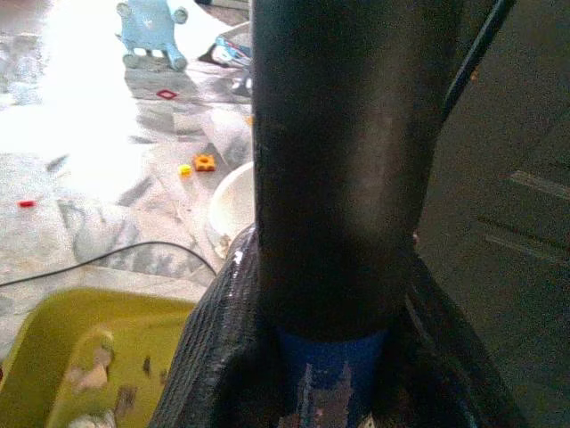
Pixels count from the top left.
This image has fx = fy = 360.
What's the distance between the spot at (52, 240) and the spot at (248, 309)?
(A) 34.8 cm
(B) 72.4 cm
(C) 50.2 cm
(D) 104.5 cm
(D) 104.5 cm
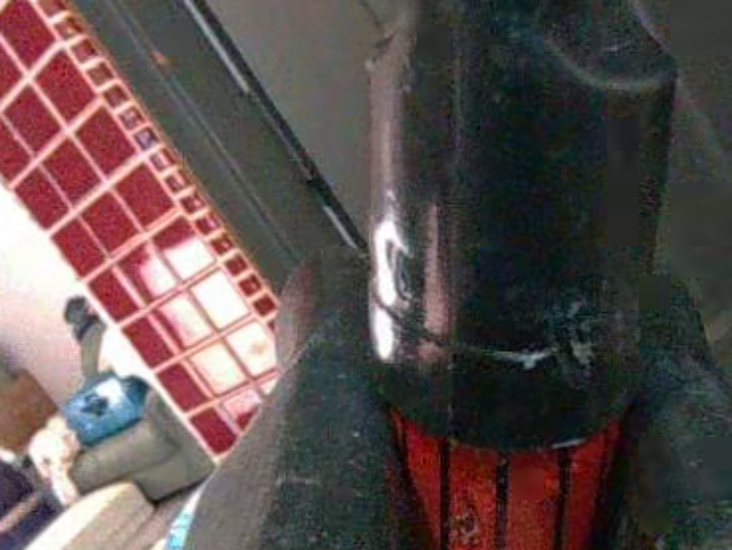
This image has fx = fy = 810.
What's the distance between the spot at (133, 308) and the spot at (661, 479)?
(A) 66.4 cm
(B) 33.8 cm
(A) 66.4 cm
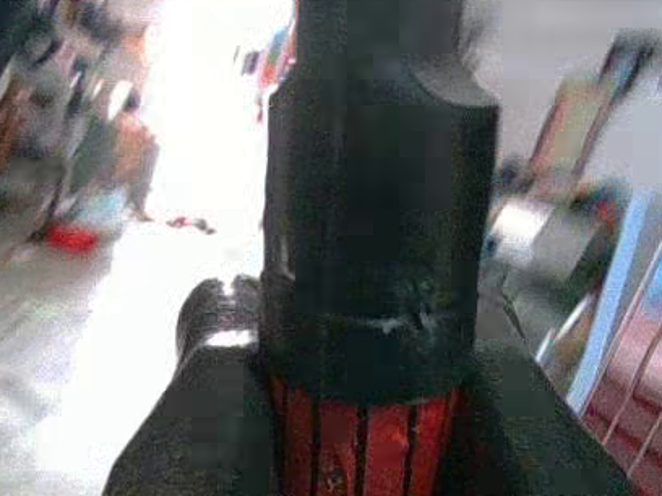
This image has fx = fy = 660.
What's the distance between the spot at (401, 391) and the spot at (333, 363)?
0.7 cm
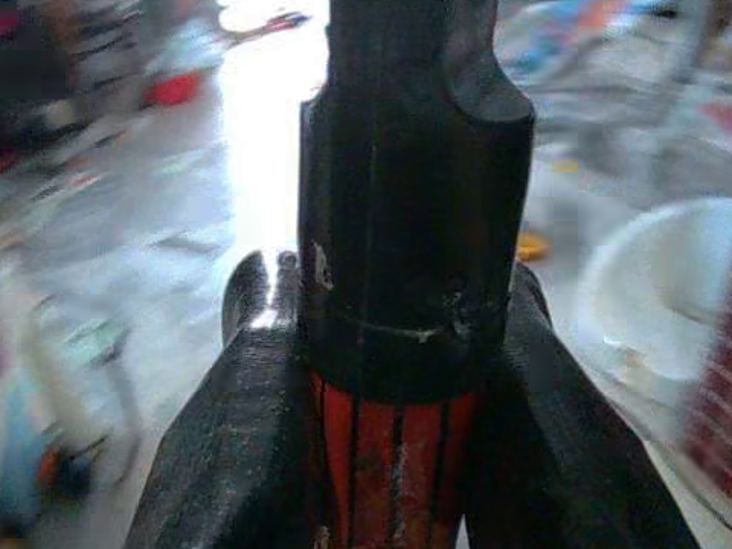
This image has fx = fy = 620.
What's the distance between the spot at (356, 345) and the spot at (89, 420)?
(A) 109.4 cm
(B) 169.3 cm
(A) 109.4 cm
